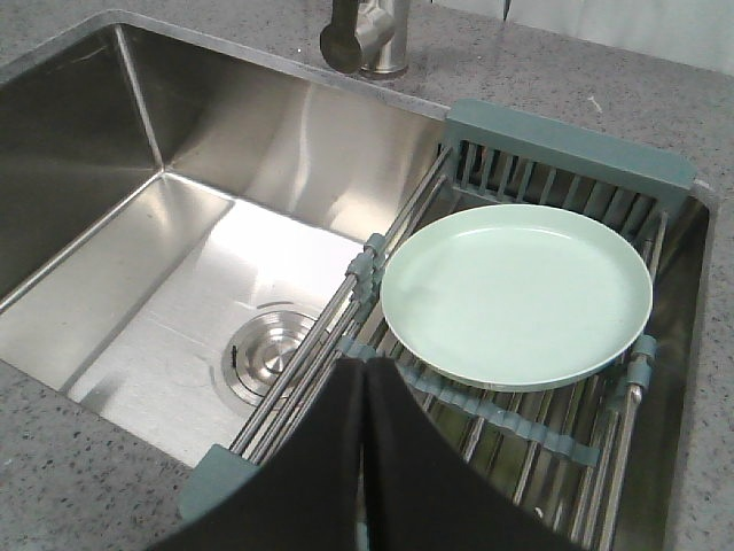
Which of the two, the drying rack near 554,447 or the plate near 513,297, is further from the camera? The plate is the farther one.
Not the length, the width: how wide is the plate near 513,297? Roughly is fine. Probably around 7 inches.
